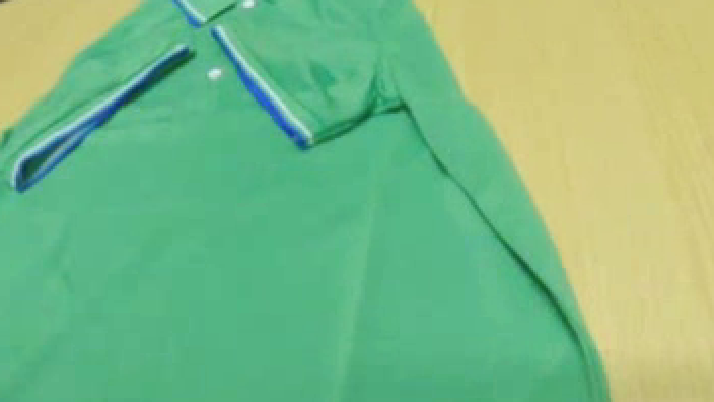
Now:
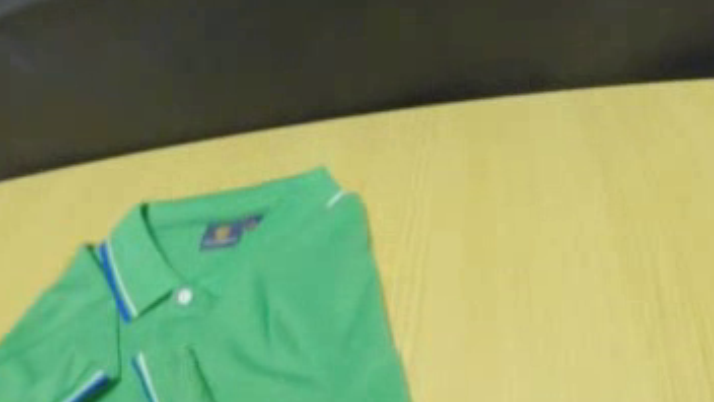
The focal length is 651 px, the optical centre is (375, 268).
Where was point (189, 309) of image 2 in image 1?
[251, 17]
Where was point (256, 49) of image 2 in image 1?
out of view
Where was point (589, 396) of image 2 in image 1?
[560, 41]
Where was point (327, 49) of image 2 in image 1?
out of view
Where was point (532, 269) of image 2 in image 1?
out of view
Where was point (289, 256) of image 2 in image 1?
out of view
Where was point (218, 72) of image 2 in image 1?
out of view
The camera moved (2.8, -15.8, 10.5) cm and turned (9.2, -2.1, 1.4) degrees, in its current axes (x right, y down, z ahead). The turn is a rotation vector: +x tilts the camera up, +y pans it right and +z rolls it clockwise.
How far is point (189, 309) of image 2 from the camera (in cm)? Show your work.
Same point in image 1: (251, 17)
Lens distortion: too large to triangulate
Estimated depth ≈ 35.8 cm
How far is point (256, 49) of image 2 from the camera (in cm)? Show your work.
Same point in image 1: out of view, so can't triangulate
Estimated depth ≈ 47.9 cm
